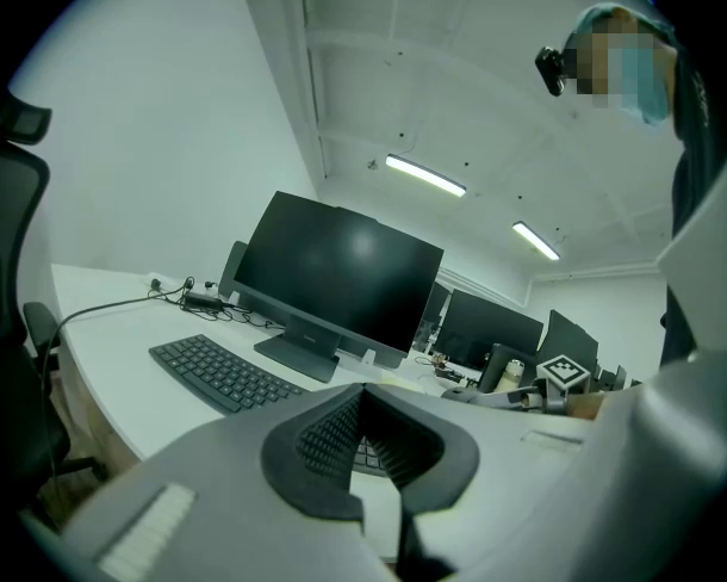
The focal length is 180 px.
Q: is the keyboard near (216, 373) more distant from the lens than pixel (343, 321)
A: No
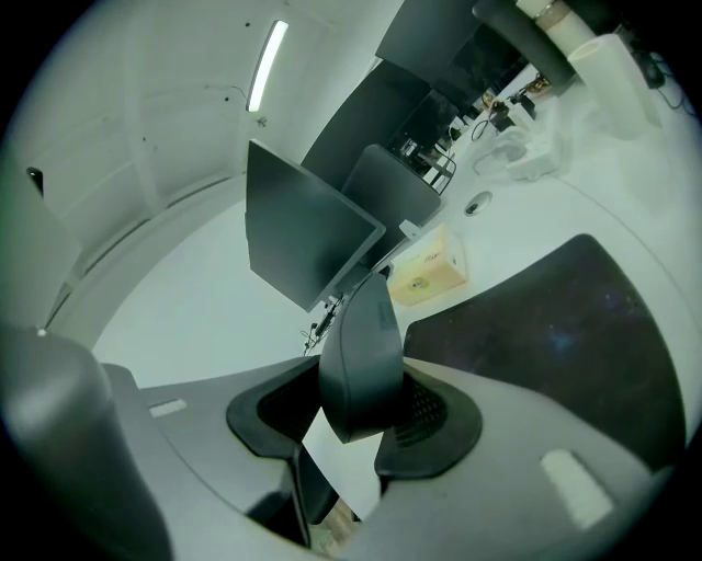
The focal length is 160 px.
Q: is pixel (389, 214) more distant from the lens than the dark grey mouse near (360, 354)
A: Yes
